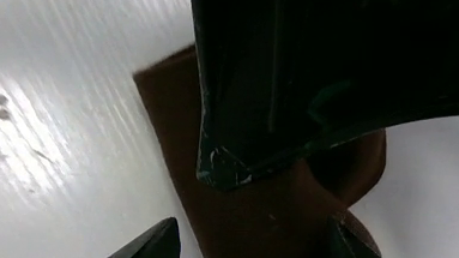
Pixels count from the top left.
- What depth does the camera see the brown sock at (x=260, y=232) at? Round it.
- 16 centimetres
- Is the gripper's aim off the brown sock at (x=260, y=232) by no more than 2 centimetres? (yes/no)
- yes
